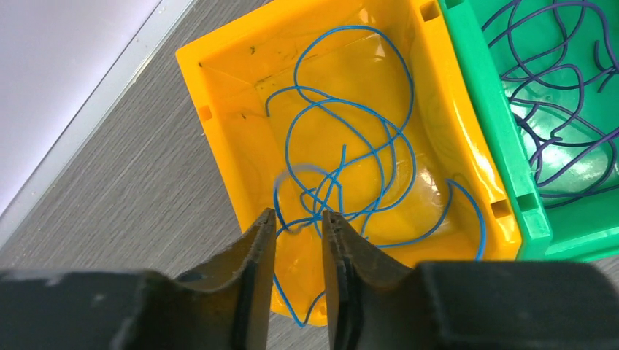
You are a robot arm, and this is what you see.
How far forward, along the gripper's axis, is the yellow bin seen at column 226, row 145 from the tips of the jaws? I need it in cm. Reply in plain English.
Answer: The approach depth from the fingertips to the yellow bin seen at column 226, row 145 is about 3.0 centimetres.
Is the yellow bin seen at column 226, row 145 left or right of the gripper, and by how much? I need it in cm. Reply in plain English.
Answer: The left/right gap between the gripper fingers and the yellow bin seen at column 226, row 145 measures 3.8 centimetres to the left.
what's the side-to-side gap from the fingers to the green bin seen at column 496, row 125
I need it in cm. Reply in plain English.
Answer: Seen from the wrist camera, the green bin seen at column 496, row 125 is offset from the fingertips by 8.0 centimetres to the right.
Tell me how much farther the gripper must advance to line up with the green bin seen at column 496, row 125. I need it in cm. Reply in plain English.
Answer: Along the gripper's pointing direction, the green bin seen at column 496, row 125 lies ahead of the fingertips by 1.6 centimetres.
